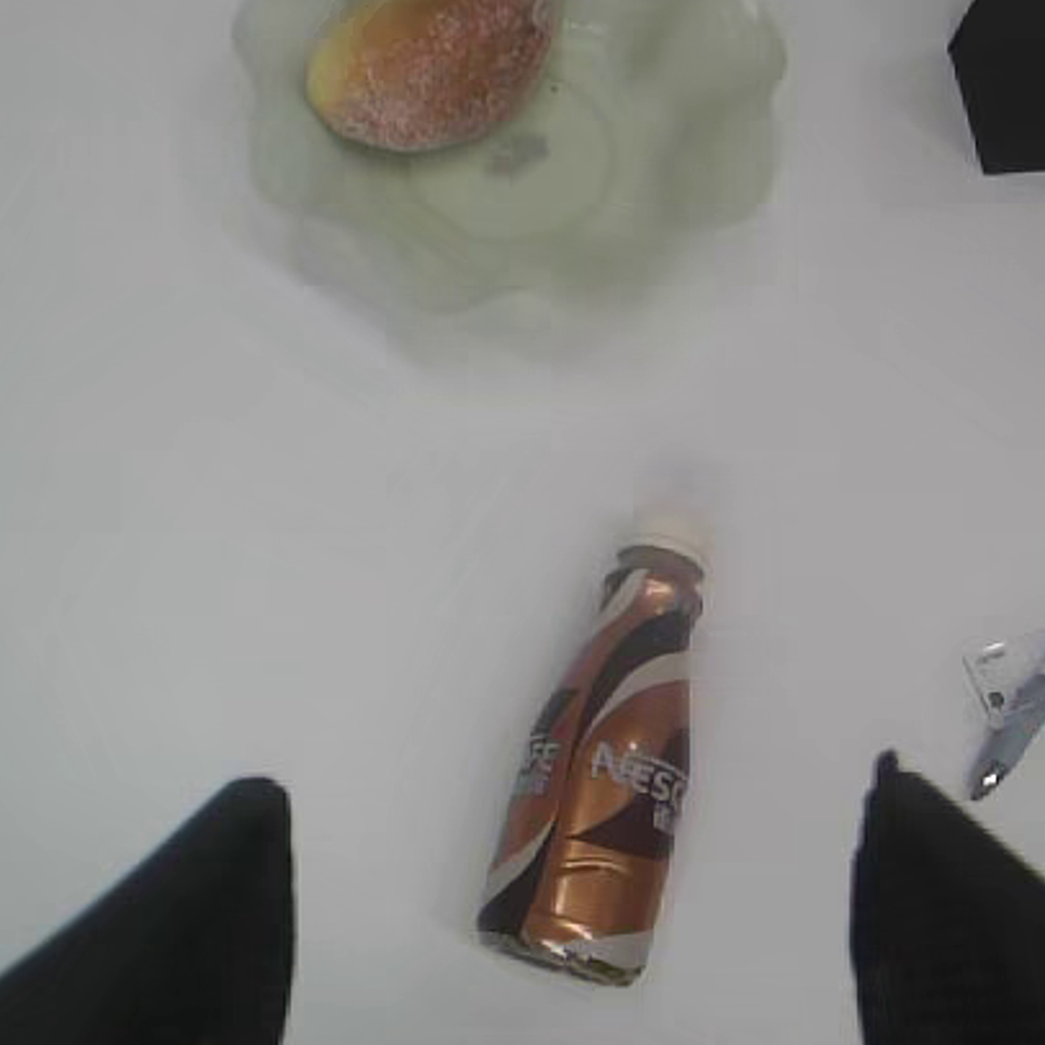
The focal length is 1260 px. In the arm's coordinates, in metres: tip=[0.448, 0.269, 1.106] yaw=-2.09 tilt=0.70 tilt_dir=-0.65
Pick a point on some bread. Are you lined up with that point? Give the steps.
Bread: pixel (438, 57)
Going straight down, the gripper lands at: (455, 932)
Error right in the picture ≈ -0.018 m
Error up in the picture ≈ 0.323 m
Picture right, in the arm's axes = (cos(yaw), sin(yaw)) = (cos(-2.09), sin(-2.09)) = (-0.496, -0.868)
Picture up, in the arm's axes = (-sin(yaw), cos(yaw)) = (0.868, -0.496)
Move = error right · picture right + error up · picture up = -0.018 · (-0.496, -0.868) + 0.323 · (0.868, -0.496) = (0.289, -0.145) m
Target = tip + move = (0.448, 0.269) + (0.289, -0.145) = (0.737, 0.124) m
Distance to move = √(0.289² + (-0.145)²) = 0.323 m
Lined up (within 0.02 m)? 0.323 ≥ 0.02, so no
